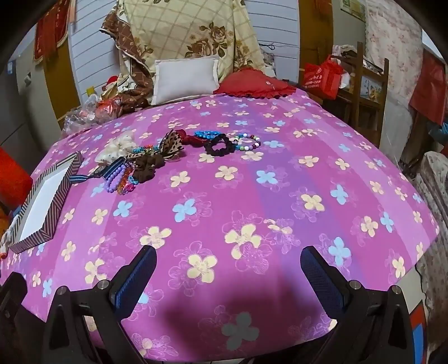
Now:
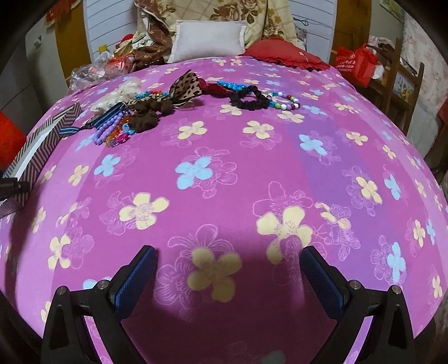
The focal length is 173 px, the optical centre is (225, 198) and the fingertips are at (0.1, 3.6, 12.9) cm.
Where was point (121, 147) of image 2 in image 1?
[131, 194]
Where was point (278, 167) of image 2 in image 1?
[239, 200]
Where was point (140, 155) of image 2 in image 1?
[146, 200]
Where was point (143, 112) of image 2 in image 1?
[143, 167]
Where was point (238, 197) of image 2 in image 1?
[213, 223]
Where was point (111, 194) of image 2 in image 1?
[131, 229]
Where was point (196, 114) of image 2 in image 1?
[181, 165]
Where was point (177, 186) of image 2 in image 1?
[175, 220]
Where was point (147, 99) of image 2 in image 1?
[143, 154]
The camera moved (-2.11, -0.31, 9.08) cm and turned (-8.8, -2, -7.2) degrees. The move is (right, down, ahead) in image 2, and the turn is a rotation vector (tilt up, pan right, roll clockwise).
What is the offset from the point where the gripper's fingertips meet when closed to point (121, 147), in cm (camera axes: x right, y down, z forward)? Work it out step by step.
Same point in image 1: (131, 194)
Lens distortion: too large to triangulate
Estimated depth ≈ 19.0 cm
Right of the camera ≈ -13.7 cm
Down from the camera ≈ -6.7 cm
From the fingertips = (right, down, depth) - fingertips = (-13.7, -6.7, 19.0) - (0.1, 3.6, 12.9) = (-13.8, -10.3, 6.1) cm
Between the fingers? no
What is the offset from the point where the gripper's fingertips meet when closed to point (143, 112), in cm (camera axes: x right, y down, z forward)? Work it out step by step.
Same point in image 1: (143, 167)
Lens distortion: too large to triangulate
Estimated depth ≈ 20.7 cm
Right of the camera ≈ -11.9 cm
Down from the camera ≈ -12.4 cm
From the fingertips = (right, down, depth) - fingertips = (-11.9, -12.4, 20.7) - (0.1, 3.6, 12.9) = (-12.0, -16.0, 7.8) cm
Between the fingers? no
